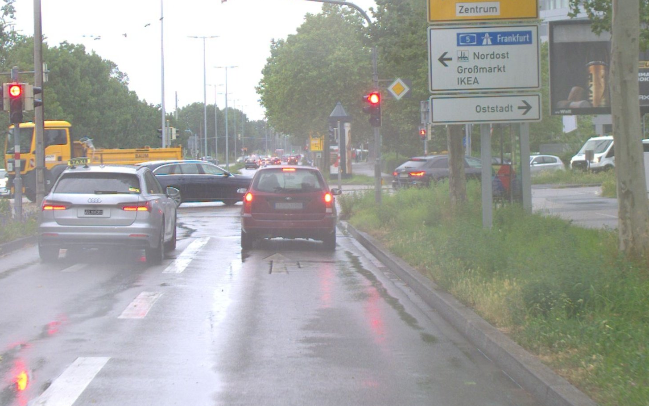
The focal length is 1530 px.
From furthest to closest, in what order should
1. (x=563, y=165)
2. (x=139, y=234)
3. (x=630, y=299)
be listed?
(x=563, y=165) > (x=139, y=234) > (x=630, y=299)

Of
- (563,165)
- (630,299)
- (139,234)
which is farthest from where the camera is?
(563,165)

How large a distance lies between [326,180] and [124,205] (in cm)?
535

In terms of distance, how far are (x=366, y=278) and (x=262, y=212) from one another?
7.31ft

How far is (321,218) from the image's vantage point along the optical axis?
26.4 metres

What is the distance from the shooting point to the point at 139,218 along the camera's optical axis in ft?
73.3

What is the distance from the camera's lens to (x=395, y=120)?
27.0m

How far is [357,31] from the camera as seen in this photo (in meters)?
26.9

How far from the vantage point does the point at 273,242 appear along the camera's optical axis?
1066 inches

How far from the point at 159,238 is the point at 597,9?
30.0ft

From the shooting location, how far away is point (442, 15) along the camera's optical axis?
1057 inches

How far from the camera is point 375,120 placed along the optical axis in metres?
27.0

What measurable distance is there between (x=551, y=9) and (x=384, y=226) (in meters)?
5.91

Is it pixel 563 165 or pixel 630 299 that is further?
pixel 563 165

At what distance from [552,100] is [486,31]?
1.67 meters

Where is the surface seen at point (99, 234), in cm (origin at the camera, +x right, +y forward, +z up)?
(-327, 2216, -46)

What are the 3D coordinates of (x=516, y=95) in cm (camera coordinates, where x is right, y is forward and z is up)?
(336, 2677, 186)

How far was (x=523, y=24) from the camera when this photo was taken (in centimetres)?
2674

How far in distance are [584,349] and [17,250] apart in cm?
1537

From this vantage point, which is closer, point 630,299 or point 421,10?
point 630,299

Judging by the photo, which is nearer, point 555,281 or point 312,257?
point 555,281

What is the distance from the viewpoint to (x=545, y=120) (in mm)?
26755

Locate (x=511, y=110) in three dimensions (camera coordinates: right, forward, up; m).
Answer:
(3.27, 26.79, 1.62)
